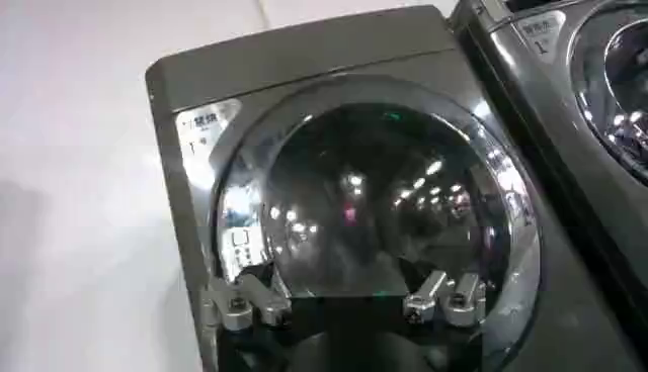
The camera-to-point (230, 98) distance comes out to 56.2 centimeters.
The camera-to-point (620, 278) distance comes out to 52.5 centimeters.
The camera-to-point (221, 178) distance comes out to 51.2 centimeters.
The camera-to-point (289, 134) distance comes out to 53.7 centimeters.
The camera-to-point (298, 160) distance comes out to 54.8 centimeters.
